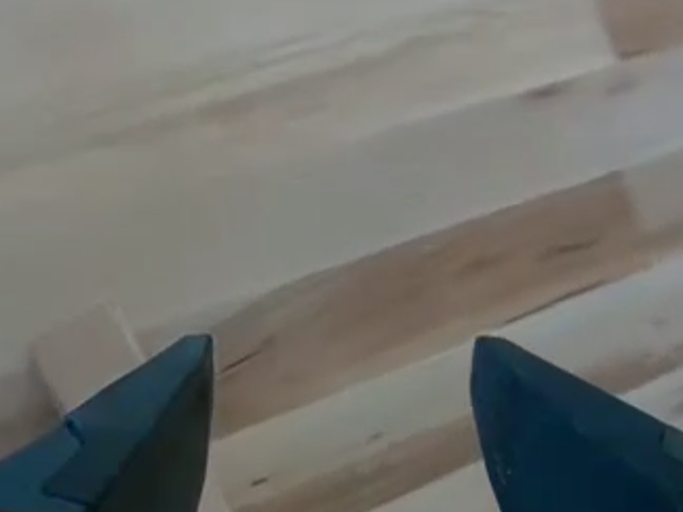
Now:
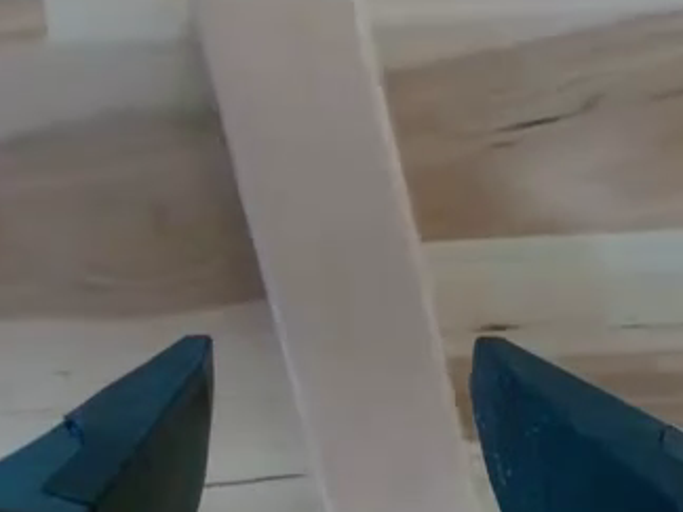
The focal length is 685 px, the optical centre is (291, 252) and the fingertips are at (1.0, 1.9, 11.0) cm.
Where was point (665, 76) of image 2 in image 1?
[304, 315]
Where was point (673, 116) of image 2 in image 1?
[316, 333]
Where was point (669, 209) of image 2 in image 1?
[330, 383]
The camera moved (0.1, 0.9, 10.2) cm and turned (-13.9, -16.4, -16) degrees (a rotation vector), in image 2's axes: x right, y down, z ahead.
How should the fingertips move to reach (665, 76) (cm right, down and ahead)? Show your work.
Same point in image 1: (304, 315)
Lens distortion: small
Without the rotation = (304, 315) rotated by (13.9, 16.4, 16) degrees = (511, 178)
Disparity in x = 511 - 665 = -154 px
Pixels from centre = 511 - 291 = 220 px
Depth = (focal length * move right - pixels from centre * move ahead) / disparity = (685 * 0.1 - 220 * 10.2) / (-154) = (68.5 - 2244) / (-154) = -2175.5 / (-154) = 14.1 cm
Right of the camera = (x - centre x) * depth / focal length = (665 - 291) * 14.1 / 685 = 7.7 cm
Down from the camera = (y - centre y) * depth / focal length = (76 - 252) * 14.1 / 685 = -3.6 cm
From the fingertips = (right, down, depth) - fingertips = (7.7, -3.6, 14.1) - (1.0, 1.9, 11.0) = (6.7, -5.5, 3.1) cm
Between the fingers? no
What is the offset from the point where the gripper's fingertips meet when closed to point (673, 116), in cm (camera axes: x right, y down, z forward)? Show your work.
Same point in image 1: (316, 333)
Lens distortion: small
Without the rotation = (316, 333) rotated by (13.9, 16.4, 16) degrees = (517, 199)
Disparity in x = 517 - 673 = -156 px
Pixels from centre = 517 - 291 = 226 px
Depth = (focal length * move right - pixels from centre * move ahead) / disparity = (685 * 0.1 - 226 * 10.2) / (-156) = (68.5 - 2305.2) / (-156) = -2236.7 / (-156) = 14.3 cm
Right of the camera = (x - centre x) * depth / focal length = (673 - 291) * 14.3 / 685 = 8.0 cm
Down from the camera = (y - centre y) * depth / focal length = (116 - 252) * 14.3 / 685 = -2.8 cm
From the fingertips = (right, down, depth) - fingertips = (8.0, -2.8, 14.3) - (1.0, 1.9, 11.0) = (7.0, -4.7, 3.3) cm
Between the fingers? no
